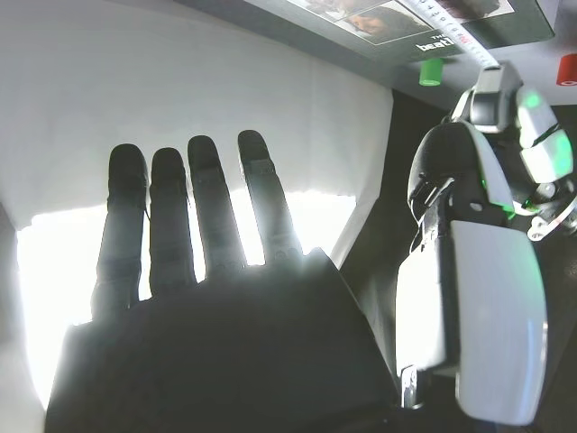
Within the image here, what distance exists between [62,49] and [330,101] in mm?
370

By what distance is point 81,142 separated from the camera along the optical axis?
28.0cm

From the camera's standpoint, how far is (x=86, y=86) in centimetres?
26.9

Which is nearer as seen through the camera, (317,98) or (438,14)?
(438,14)

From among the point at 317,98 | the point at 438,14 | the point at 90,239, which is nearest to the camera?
the point at 438,14

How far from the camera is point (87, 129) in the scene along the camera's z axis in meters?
0.280

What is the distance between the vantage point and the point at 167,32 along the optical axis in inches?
11.81

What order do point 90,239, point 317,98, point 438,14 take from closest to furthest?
point 438,14
point 90,239
point 317,98

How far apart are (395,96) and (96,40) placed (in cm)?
54.5

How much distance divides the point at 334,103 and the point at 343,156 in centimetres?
9.9

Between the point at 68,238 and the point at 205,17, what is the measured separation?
0.291 m

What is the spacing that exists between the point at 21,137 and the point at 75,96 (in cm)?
6.2

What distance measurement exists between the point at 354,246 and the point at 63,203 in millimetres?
561

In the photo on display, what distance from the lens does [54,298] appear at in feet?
1.003

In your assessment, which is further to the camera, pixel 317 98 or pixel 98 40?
pixel 317 98

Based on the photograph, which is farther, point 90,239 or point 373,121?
point 373,121

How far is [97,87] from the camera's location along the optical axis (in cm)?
27.5

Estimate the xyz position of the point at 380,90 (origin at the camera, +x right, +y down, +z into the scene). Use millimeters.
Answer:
(180, -285, 572)

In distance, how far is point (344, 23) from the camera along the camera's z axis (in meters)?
0.250

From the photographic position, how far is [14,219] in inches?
10.33

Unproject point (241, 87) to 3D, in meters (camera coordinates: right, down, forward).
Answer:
(-0.065, -0.190, 0.373)

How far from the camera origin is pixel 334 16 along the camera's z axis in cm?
24.1

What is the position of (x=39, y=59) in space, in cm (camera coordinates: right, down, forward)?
(-22.6, -15.5, 24.1)
